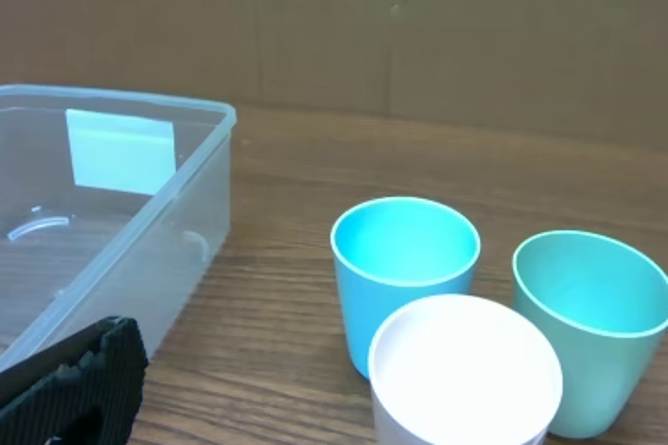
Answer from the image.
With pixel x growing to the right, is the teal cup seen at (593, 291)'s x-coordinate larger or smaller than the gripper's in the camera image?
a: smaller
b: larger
b: larger
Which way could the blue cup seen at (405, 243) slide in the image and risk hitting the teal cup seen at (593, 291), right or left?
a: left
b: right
b: right
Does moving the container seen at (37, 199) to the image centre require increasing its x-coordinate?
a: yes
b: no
a: yes
